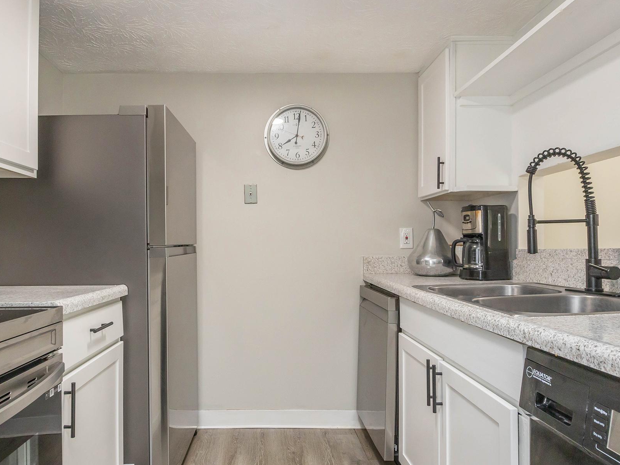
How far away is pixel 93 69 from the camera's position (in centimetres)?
246

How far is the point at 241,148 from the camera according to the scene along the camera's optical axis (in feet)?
8.48

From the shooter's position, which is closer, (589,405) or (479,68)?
(589,405)

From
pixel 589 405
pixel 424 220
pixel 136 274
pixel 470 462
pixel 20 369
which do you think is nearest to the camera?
pixel 589 405

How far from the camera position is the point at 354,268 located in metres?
2.66

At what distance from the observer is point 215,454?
2.16 m

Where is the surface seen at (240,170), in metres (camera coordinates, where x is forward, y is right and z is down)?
(2.58, -0.44, -0.38)

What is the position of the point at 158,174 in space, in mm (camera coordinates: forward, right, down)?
(1722, -642, -243)

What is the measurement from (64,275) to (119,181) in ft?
1.49

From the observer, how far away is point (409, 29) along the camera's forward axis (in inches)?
85.5

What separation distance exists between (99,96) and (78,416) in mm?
1970

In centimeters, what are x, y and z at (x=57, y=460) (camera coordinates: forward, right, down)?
(107, -70, 64)

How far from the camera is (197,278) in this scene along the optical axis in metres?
2.50

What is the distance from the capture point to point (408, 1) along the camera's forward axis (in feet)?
6.29

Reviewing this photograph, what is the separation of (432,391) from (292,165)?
1545 millimetres

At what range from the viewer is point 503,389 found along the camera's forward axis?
111cm

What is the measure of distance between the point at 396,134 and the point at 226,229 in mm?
1214

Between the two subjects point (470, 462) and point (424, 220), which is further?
point (424, 220)

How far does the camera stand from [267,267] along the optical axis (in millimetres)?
2591

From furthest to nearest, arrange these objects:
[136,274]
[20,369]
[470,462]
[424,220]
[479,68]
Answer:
1. [424,220]
2. [479,68]
3. [136,274]
4. [470,462]
5. [20,369]

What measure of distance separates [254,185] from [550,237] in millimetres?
1570

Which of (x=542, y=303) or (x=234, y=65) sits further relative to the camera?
(x=234, y=65)

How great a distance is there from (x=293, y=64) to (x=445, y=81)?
0.84 metres
